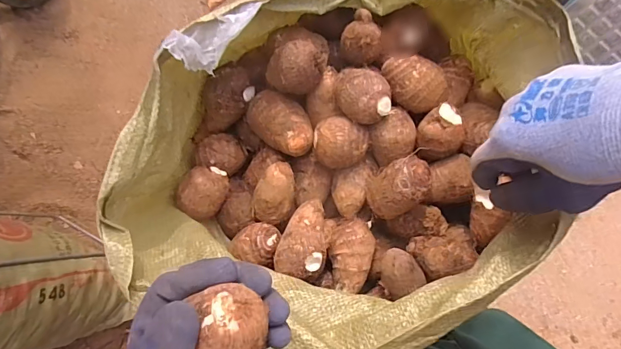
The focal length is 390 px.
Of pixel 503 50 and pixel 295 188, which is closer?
pixel 503 50

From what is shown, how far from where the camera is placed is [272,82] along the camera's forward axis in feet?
1.423

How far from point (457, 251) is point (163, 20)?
52.49 inches

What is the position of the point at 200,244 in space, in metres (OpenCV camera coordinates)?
(-0.101, 0.064, 0.360)

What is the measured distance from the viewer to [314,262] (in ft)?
1.254

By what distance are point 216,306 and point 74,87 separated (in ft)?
4.646

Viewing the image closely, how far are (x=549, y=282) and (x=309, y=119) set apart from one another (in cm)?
107.7

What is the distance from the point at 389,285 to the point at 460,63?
259 millimetres

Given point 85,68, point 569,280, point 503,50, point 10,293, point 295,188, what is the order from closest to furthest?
point 503,50
point 295,188
point 10,293
point 569,280
point 85,68

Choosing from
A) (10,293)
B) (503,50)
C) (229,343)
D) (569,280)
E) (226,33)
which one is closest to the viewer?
(229,343)

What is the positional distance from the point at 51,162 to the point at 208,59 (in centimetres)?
120.6

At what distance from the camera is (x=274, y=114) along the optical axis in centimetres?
42.2

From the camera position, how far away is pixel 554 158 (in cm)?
22.5

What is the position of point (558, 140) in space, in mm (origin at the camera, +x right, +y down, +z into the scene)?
(140, -19, 223)

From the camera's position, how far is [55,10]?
4.565ft

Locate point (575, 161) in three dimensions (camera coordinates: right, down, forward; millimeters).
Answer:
(147, -7, 217)

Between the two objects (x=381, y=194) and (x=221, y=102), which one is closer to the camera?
(x=381, y=194)

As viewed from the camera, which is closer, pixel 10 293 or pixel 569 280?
pixel 10 293

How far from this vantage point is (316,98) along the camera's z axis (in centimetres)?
43.0

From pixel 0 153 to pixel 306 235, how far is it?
134.9 cm

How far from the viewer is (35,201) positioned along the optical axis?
49.40 inches

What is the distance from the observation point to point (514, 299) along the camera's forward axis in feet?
3.817

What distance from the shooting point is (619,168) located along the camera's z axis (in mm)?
206
